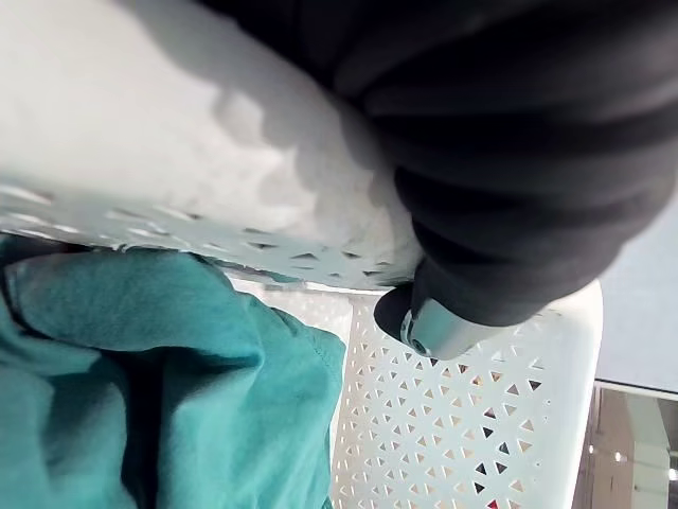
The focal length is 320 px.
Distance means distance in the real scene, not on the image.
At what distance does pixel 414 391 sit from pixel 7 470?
0.566 ft

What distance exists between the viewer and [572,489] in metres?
0.14

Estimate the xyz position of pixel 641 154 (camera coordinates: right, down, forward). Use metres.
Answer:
(0.038, -0.014, 0.041)

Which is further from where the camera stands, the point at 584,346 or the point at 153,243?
the point at 584,346

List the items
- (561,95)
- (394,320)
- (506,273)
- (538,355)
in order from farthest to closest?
(538,355)
(394,320)
(506,273)
(561,95)

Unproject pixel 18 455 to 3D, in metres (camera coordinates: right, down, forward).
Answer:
(-0.068, 0.039, 0.065)

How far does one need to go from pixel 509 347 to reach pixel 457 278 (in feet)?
0.34

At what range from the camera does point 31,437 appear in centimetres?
6.8

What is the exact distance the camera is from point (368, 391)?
0.22m

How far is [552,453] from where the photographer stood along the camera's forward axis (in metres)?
0.14

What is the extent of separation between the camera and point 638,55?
3.4cm

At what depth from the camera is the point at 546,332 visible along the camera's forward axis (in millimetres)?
138

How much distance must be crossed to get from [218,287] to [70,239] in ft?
0.12

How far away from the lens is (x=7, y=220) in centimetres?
6.4

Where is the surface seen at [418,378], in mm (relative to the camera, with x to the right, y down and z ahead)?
(43, 68, 191)

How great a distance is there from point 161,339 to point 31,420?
2.9 centimetres

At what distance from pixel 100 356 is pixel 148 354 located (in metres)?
0.01

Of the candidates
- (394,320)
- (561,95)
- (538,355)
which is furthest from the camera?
(538,355)

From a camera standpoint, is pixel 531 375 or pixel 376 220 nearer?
pixel 376 220

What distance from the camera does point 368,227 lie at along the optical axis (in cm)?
7.0

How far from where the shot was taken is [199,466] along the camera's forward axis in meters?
0.09
